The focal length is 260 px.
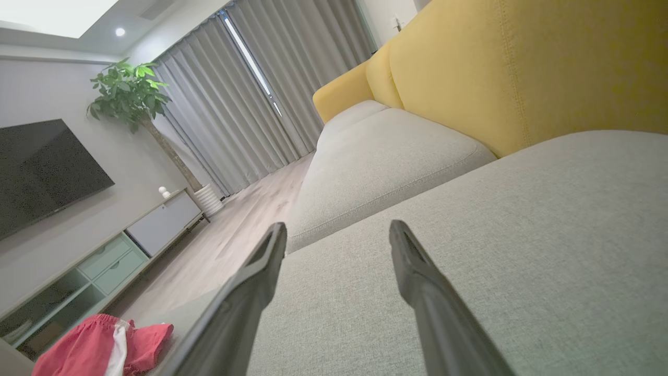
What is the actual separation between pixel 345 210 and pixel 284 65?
329.6 centimetres

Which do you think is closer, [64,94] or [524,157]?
[524,157]

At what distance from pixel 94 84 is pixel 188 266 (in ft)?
7.927

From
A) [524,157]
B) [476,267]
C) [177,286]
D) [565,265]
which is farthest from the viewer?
[177,286]

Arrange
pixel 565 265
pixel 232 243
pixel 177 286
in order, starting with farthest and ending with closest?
pixel 232 243
pixel 177 286
pixel 565 265

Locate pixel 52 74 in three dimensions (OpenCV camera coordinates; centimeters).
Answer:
(-273.5, -130.4, 232.2)

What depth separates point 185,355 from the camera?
0.063 m

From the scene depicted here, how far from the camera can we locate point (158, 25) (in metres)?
3.060

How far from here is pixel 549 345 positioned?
16.6 cm

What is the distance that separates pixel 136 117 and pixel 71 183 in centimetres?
115.5

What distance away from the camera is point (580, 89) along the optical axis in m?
0.444

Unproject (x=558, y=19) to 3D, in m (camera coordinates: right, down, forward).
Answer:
(0.369, -0.313, 0.401)

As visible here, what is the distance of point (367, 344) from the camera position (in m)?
0.231

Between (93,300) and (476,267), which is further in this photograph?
(93,300)

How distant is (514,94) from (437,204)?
11.78 inches

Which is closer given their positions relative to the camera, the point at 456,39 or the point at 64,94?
the point at 456,39

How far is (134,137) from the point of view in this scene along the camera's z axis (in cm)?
290.7

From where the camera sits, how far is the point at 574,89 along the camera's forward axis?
44.6cm

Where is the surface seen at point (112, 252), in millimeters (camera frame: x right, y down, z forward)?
(-1686, 330, 1904)

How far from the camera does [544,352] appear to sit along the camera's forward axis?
0.539 ft

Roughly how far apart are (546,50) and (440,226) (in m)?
0.384

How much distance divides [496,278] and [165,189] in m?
3.431

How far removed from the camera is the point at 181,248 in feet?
8.713
